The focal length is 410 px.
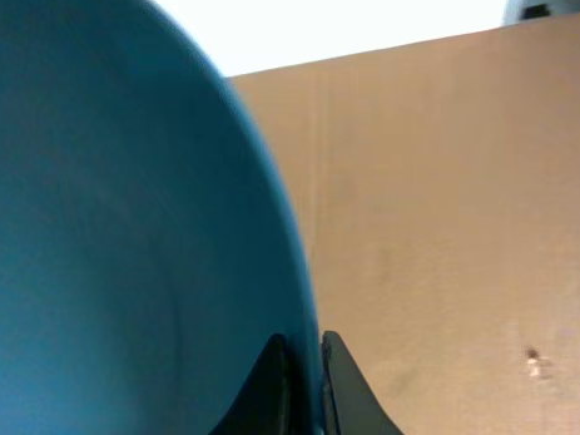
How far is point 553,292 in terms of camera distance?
0.326m

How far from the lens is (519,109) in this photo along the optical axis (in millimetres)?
353

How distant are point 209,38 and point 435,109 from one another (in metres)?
0.225

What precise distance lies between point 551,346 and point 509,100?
21.1 centimetres

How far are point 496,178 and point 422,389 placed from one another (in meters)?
0.195

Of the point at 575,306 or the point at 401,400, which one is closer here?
the point at 575,306

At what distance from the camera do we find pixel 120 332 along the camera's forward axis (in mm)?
147

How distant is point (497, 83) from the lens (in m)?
0.362

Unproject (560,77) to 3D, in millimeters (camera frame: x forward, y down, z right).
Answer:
(346, -121, 234)

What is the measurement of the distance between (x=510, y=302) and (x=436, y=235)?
0.081 meters

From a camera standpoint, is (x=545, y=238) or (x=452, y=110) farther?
(x=452, y=110)

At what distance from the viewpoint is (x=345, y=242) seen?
0.392m

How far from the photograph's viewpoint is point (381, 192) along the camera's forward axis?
1.262 ft

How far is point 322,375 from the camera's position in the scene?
2.94 inches

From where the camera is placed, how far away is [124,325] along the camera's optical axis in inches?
5.77

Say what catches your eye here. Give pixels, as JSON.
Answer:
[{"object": "dark blue plate", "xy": [62, 220]}]

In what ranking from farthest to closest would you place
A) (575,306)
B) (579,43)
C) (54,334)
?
(579,43)
(575,306)
(54,334)

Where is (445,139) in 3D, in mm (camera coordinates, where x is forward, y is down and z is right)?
(370, -71, 142)
